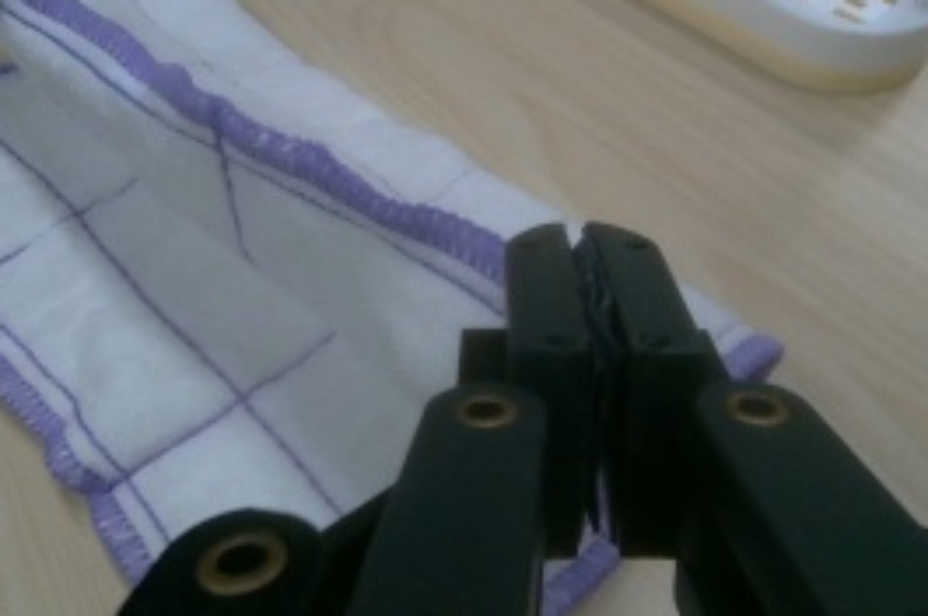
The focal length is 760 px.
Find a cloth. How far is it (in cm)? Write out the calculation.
Pixel: (208, 246)
Endpoints: (9, 407), (265, 31)
Apparent size = sqrt((265 - 9)^2 + (407 - 31)^2) = 455 px
Actual size: about 13.5 cm
Distance from the camera = focal length * actual size / apparent size = 760 * 13.5 / 455 = 22.5 cm
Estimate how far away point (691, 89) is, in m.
0.25
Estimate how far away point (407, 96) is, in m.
0.26
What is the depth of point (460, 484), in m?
0.06
